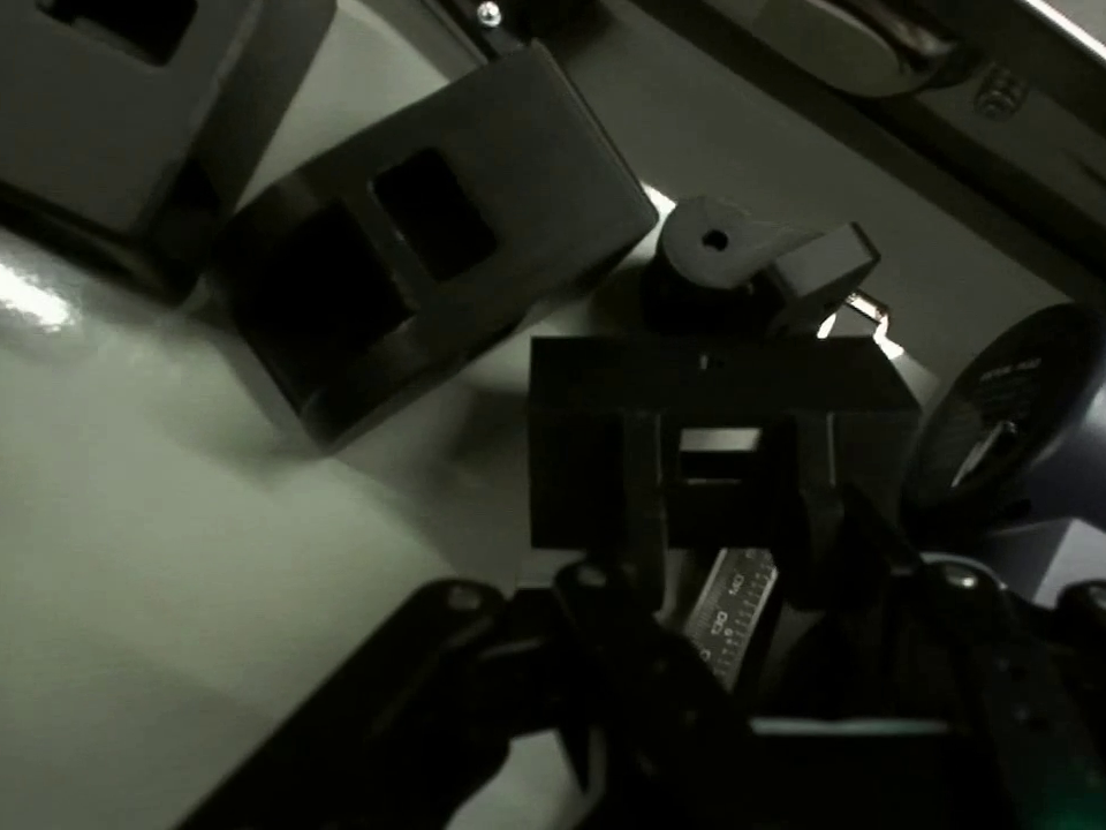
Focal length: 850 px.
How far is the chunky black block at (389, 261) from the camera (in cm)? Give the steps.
Real size ≈ 8.6 cm
Opposite edges: (250, 350), (602, 128)
Size in the image = √((602 - 250)² + (350 - 128)²) = 416 px
Distance from the camera = focal length · real size / size in the image = 850 · 8.6 / 416 = 17.6 cm
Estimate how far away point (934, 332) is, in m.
0.230
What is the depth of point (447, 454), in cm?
20.0
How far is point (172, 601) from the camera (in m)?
0.184
